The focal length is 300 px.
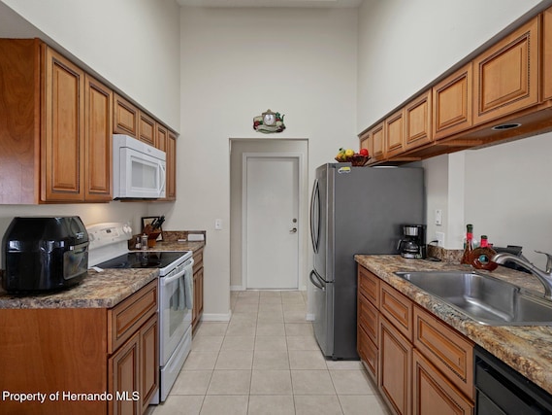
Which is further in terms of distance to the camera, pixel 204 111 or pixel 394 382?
pixel 204 111

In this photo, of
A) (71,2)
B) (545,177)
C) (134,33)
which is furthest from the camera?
(134,33)

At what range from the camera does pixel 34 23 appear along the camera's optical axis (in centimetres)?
129

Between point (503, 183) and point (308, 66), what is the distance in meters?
2.31

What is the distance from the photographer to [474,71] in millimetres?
1531

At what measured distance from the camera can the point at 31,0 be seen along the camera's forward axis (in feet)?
4.16

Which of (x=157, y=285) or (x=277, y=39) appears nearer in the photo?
(x=157, y=285)

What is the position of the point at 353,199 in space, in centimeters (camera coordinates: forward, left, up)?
(252, -65, 6)

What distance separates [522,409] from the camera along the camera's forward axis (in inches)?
34.6

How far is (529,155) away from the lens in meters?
1.90

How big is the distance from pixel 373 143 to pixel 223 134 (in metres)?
1.64

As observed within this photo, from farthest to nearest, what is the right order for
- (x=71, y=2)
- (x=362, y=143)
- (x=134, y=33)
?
(x=362, y=143)
(x=134, y=33)
(x=71, y=2)

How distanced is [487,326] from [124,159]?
2162 millimetres

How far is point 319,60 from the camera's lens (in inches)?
136

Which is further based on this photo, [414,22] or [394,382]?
[414,22]

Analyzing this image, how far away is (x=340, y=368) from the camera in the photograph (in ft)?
8.09

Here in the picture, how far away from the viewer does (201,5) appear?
11.0ft

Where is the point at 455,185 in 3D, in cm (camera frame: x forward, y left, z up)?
(219, -130, 16)

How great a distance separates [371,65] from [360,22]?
0.73 metres

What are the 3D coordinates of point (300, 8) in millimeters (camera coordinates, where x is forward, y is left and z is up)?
(3411, -272, 2243)

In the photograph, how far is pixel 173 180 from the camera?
3.30 metres

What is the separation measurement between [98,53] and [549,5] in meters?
2.17

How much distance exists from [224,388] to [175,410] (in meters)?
0.37
